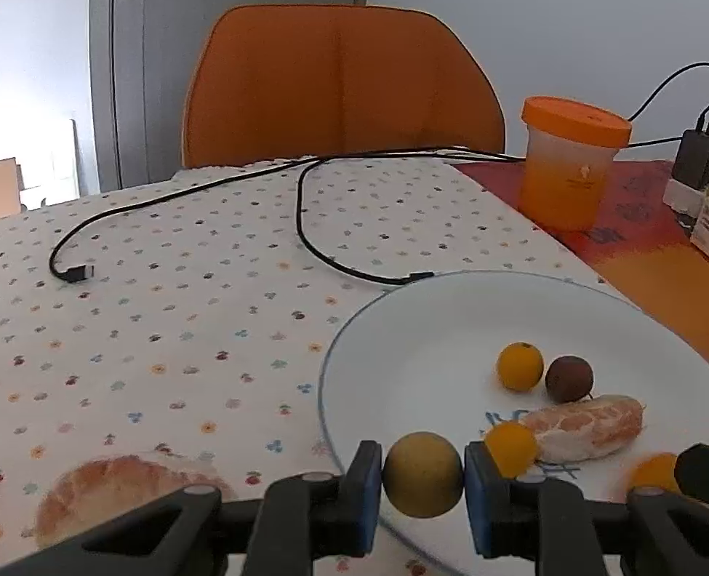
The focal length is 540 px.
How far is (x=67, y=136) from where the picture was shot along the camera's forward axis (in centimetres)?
146.1

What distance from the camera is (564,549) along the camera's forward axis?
70mm

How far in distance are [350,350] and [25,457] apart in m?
0.173

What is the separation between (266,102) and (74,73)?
1.098 metres

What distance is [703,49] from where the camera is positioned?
0.694 meters

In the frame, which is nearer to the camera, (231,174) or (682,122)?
(231,174)

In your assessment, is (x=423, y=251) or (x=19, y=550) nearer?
(x=19, y=550)

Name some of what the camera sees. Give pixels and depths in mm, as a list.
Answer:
- white plate (433, 319): 289 mm
- small olive-yellow round fruit (422, 475): 129 mm

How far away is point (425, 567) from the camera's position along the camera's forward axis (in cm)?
19.2

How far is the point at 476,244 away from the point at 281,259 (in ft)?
0.514

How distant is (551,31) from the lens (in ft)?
3.274

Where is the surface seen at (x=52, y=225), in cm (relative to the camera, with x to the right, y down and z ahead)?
(-27.1, -5.9, 42.8)

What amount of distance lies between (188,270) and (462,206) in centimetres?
25.5

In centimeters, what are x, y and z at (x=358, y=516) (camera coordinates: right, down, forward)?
(0.0, 4.3, 9.6)

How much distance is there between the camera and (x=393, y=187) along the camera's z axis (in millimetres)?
516

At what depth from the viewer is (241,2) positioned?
150.3cm

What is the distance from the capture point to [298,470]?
23.2cm

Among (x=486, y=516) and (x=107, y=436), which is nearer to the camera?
(x=486, y=516)
